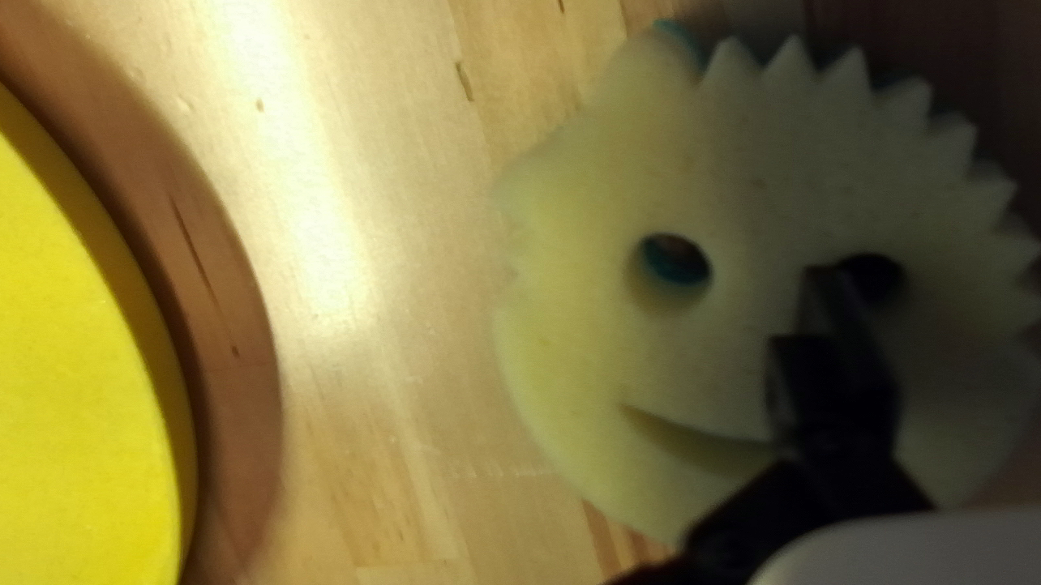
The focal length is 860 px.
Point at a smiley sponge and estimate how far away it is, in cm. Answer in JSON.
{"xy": [738, 170], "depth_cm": 14.3}
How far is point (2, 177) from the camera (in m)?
0.203
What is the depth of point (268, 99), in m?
0.190
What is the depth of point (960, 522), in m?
0.078
